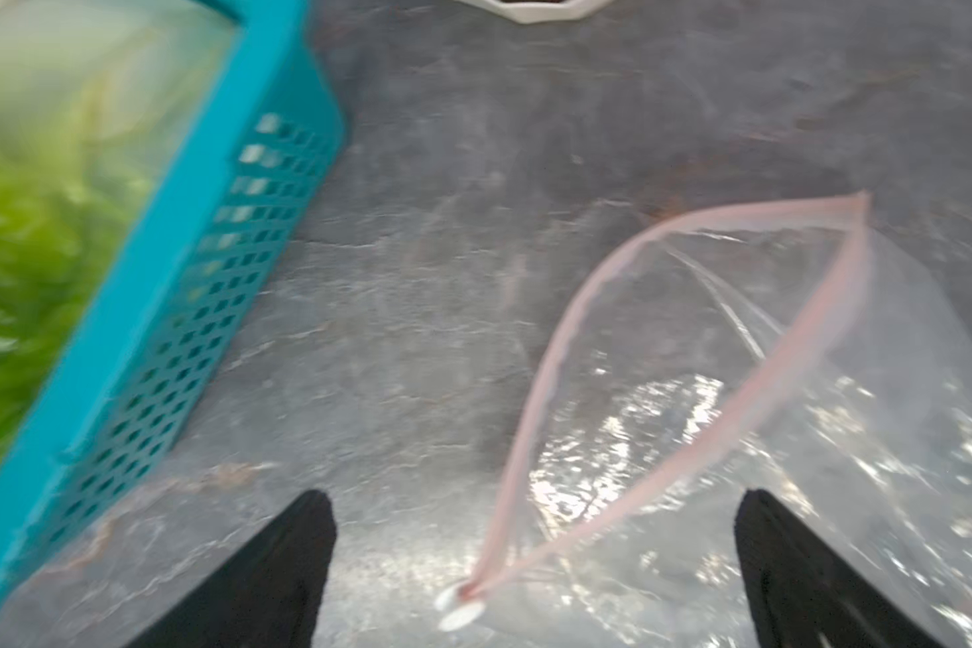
(1) how far sideways is the teal basket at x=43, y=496 from the tool tip
[inches] No need to be exact.
Solution: left: 5 inches
(2) how far sideways is the cabbage at x=43, y=109 from the tool tip
[inches] No need to be exact.
Solution: left: 6 inches
(3) Going 2.2 inches along the direction the fingers point: short of the cabbage at x=43, y=109 still?
Solution: yes
(4) Determine, in the wrist camera frame, whether the TCP must shift up or down to point straight at the cabbage at x=43, y=109.
Solution: up
